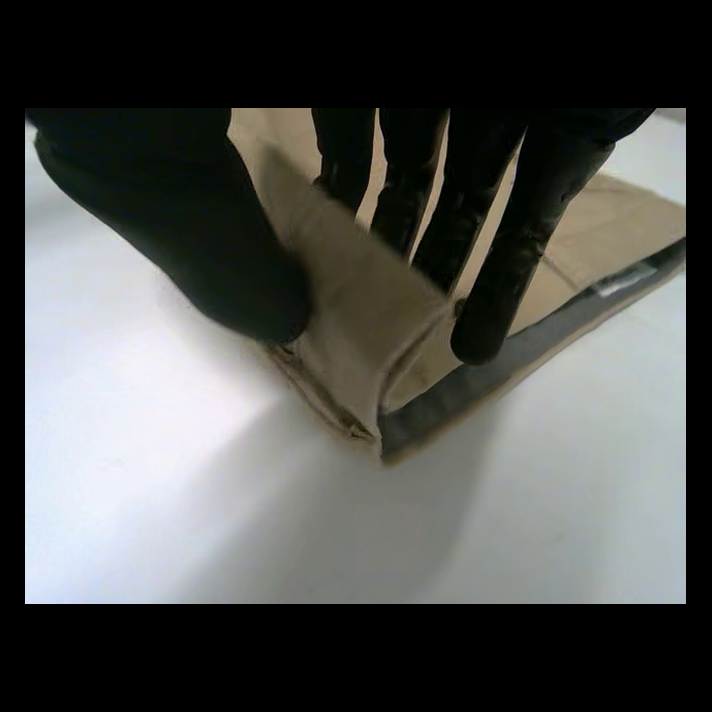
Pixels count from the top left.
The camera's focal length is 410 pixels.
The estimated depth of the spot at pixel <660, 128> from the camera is 0.549 meters.
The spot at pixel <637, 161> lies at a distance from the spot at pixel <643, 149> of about 0.045 meters.
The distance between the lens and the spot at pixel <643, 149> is 0.493 meters.
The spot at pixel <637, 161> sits 0.466 meters from the camera.
